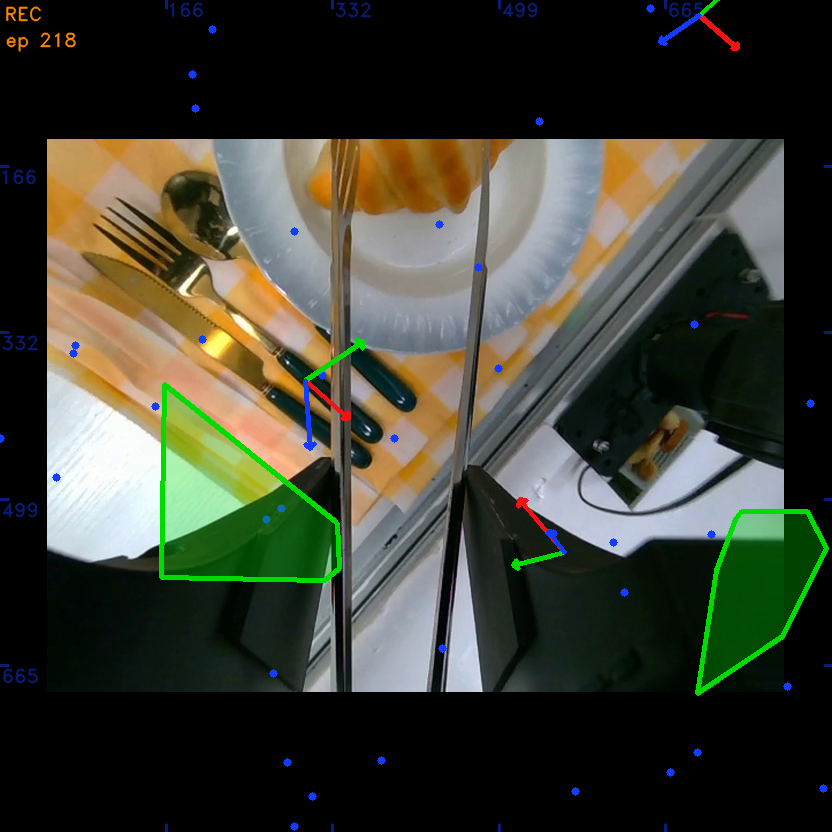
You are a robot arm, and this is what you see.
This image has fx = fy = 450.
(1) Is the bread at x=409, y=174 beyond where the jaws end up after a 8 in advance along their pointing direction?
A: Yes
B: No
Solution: B
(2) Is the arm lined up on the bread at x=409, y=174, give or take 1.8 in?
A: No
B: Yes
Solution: B
